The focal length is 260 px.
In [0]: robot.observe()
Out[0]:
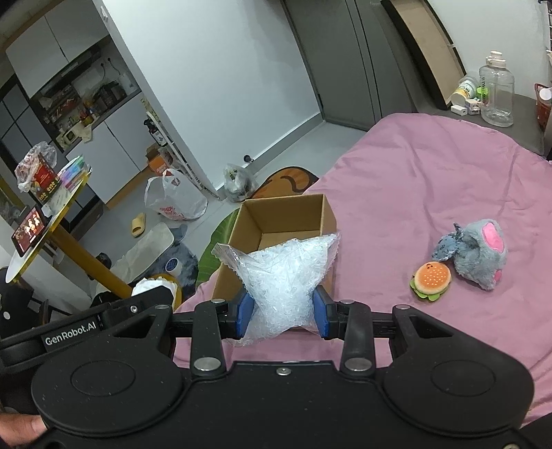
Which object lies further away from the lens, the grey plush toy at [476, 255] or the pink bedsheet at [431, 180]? The pink bedsheet
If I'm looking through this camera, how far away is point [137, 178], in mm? Around 2136 millimetres
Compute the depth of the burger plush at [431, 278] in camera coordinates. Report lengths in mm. Around 322 millimetres
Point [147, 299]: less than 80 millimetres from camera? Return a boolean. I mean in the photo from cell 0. False
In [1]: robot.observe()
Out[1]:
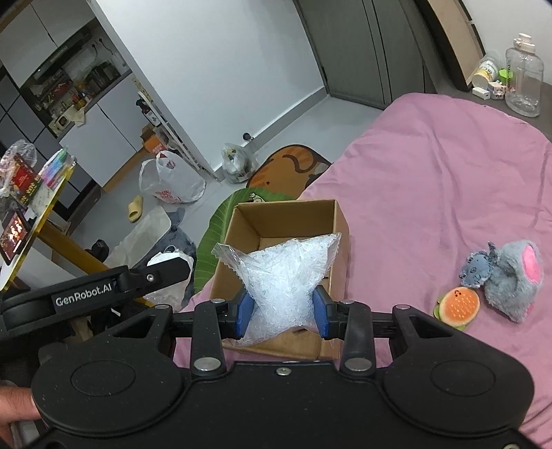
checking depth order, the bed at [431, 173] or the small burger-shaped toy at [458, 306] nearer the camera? The small burger-shaped toy
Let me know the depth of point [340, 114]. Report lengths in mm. Around 1383 millimetres
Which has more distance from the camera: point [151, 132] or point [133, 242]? Point [151, 132]
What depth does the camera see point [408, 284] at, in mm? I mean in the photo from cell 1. Around 319 millimetres
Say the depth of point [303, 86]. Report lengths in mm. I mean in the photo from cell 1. Around 1411 millimetres
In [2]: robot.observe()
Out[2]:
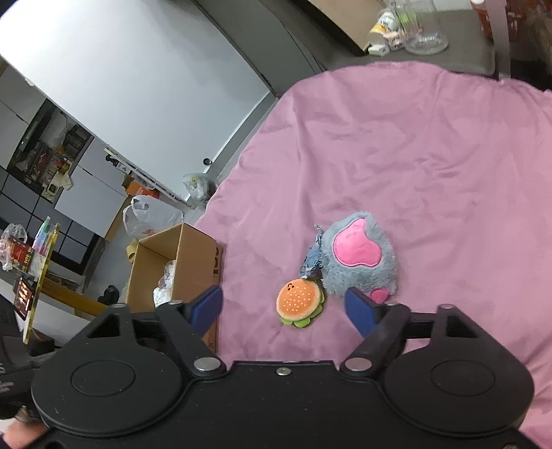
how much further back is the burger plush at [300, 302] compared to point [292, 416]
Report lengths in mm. Around 249 millimetres
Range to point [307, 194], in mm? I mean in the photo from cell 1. Around 476 millimetres
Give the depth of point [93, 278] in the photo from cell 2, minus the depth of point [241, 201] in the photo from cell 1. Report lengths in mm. 937 millimetres
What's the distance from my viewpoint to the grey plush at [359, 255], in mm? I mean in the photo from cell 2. Around 226 millimetres
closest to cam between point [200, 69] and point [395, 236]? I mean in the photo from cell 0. Point [395, 236]
